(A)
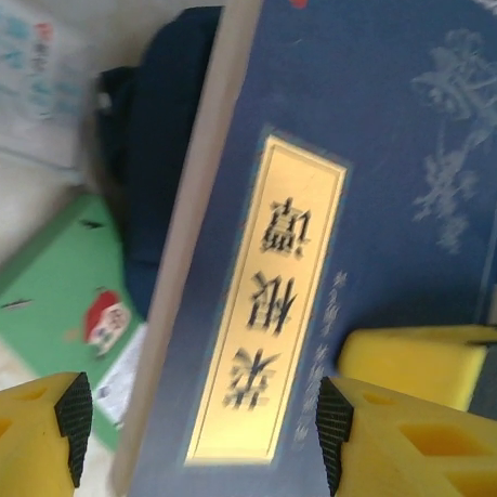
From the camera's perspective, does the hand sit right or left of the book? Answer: left
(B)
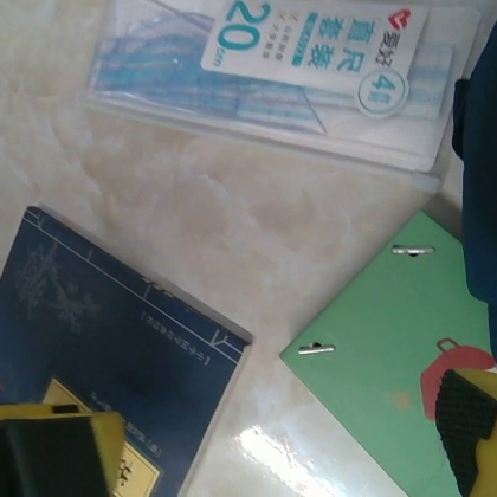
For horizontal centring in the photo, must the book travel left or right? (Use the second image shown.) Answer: right
